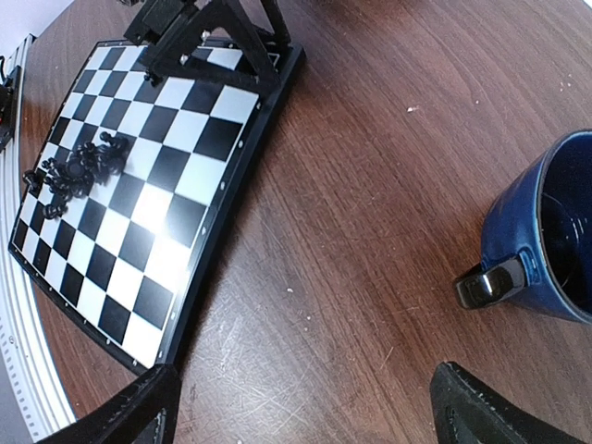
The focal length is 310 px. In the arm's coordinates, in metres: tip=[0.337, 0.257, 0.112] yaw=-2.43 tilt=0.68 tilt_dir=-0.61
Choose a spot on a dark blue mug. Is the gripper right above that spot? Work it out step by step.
Dark blue mug: pixel (535, 264)
Spot straight below the gripper: (337, 342)
Error right in the picture ≈ 0.092 m
Error up in the picture ≈ 0.036 m
Picture right, in the arm's axes = (cos(yaw), sin(yaw)) = (cos(-2.43), sin(-2.43)) = (-0.757, -0.653)
Picture up, in the arm's axes = (-sin(yaw), cos(yaw)) = (0.653, -0.757)
Move = error right × picture right + error up × picture up = 0.092 × (-0.757, -0.653) + 0.036 × (0.653, -0.757) = (-0.046, -0.087) m
Goal = tip + move = (0.337, 0.257) + (-0.046, -0.087) = (0.291, 0.170) m
Length of the move = √((-0.046)² + (-0.087)²) = 0.098 m
Lined up (within 0.02 m)? 0.098 ≥ 0.02, so no
